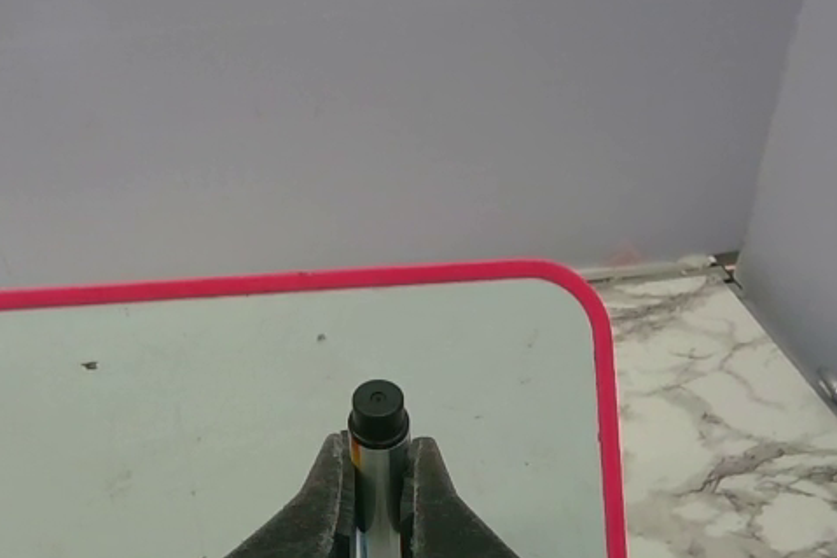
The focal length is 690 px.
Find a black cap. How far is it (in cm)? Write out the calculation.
Position in the image: (376, 422)
Edges: (379, 380), (379, 446)
Span in the image = 446 - 380 = 66 px
Physical span ≈ 1.2 cm
Depth = focal length · physical span / span in the image = 690 · 1.2 / 66 = 12.5 cm
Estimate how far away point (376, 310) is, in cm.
20.7
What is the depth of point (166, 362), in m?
0.20
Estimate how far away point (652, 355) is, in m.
0.54
